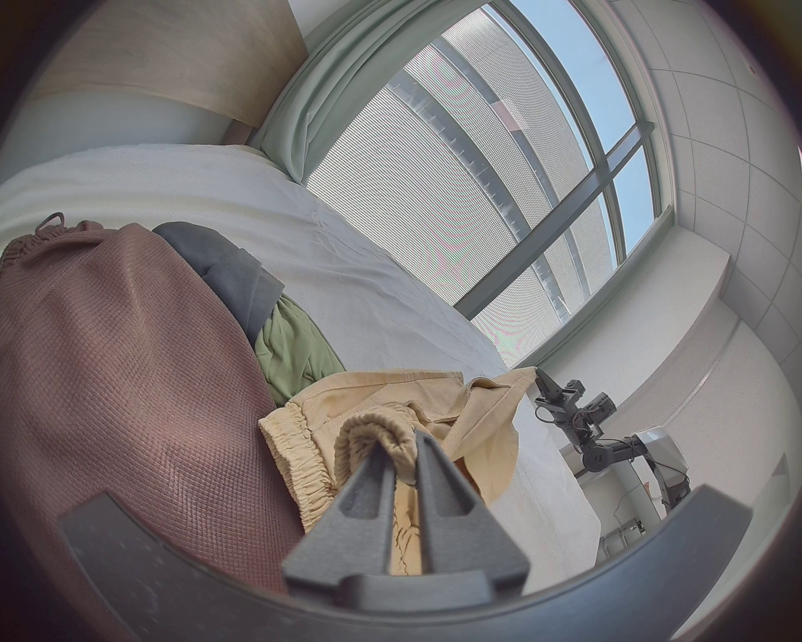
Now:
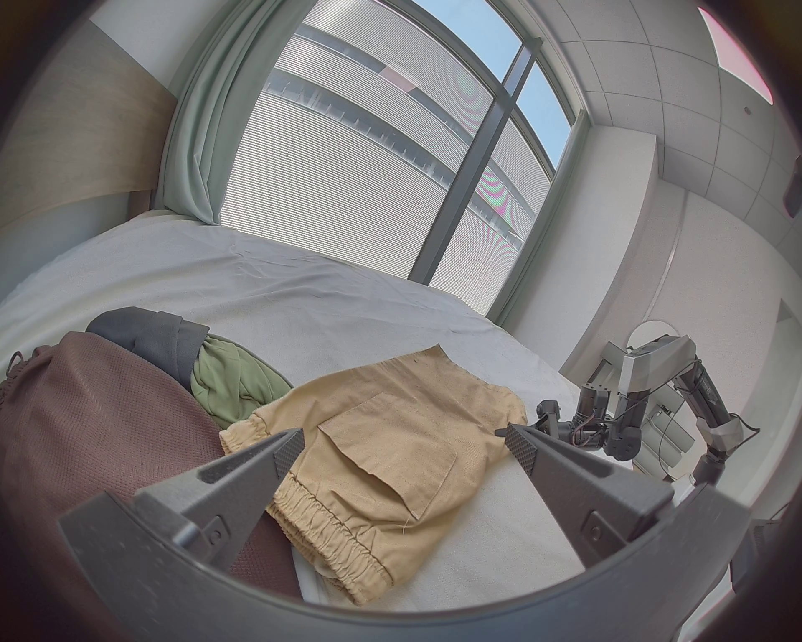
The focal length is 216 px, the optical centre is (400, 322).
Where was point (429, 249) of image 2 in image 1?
[482, 288]
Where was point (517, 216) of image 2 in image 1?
[572, 287]
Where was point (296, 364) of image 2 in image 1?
[352, 356]
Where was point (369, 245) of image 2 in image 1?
[430, 263]
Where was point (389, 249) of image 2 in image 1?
[446, 274]
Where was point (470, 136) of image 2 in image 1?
[556, 195]
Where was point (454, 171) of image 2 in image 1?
[530, 225]
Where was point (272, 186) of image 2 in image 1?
[365, 173]
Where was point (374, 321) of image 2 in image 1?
[422, 340]
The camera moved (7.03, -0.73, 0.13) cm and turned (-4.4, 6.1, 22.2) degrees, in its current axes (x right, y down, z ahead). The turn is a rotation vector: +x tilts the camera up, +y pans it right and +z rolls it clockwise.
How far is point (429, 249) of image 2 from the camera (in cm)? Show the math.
Same point in image 1: (482, 288)
Lens distortion: small
Without the rotation = (482, 288) rotated by (4.4, -6.1, -22.2) degrees = (437, 248)
Shift in x = 437 - 429 = 8 px, too small to triangulate
Depth: about 149.3 cm
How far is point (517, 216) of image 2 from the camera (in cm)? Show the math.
Same point in image 1: (572, 287)
Lens distortion: too large to triangulate
Depth: about 171.2 cm
